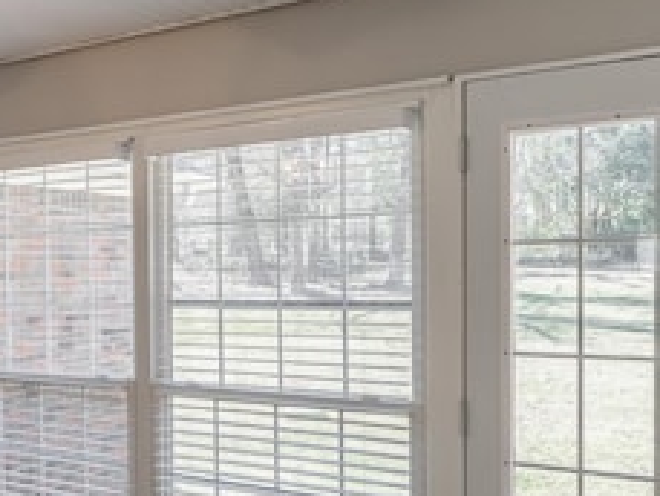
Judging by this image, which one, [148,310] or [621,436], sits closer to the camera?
[621,436]

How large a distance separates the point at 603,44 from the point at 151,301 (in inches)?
69.9

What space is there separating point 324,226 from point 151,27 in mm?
1066

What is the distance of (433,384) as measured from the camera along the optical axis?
2.73m

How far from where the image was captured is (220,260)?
304cm

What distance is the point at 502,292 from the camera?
265 cm

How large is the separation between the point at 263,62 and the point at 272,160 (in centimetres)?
36

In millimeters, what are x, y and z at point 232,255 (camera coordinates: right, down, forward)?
(-380, 32, 3018)

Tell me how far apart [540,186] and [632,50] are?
0.43 m

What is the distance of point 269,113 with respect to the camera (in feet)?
9.79

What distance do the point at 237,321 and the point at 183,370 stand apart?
12.7 inches

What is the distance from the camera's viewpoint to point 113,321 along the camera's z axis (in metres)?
3.26

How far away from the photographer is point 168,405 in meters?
3.14

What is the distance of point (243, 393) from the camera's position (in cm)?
299

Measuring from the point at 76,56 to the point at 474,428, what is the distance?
2.16 metres

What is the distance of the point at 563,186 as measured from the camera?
259 centimetres

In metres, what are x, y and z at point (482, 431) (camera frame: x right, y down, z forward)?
(0.45, 0.58, 2.65)

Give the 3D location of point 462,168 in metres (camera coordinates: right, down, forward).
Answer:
(0.39, -0.24, 2.71)

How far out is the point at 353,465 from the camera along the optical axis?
9.26 feet

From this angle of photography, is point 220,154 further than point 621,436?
Yes
